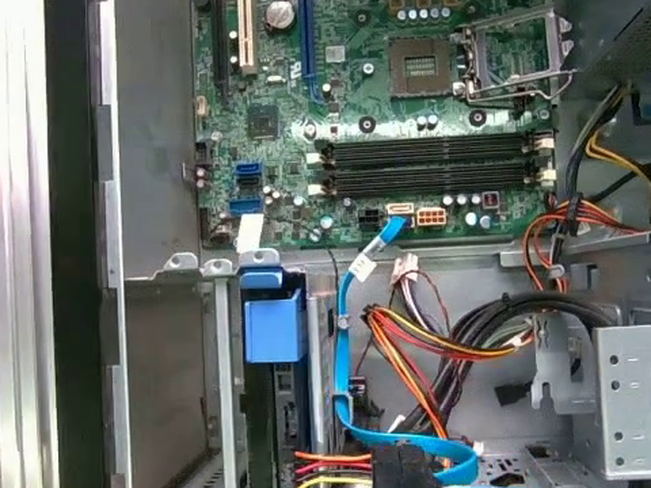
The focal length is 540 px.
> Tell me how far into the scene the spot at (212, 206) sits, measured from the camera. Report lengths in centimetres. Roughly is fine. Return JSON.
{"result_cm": 39}
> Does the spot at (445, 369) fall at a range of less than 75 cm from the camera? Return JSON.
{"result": true}
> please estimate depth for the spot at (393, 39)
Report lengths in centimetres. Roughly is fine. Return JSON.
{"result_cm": 38}
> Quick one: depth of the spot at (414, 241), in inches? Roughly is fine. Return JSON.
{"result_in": 15}
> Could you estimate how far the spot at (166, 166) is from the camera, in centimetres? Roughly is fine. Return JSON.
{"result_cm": 35}
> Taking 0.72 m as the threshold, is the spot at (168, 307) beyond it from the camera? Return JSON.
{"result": false}
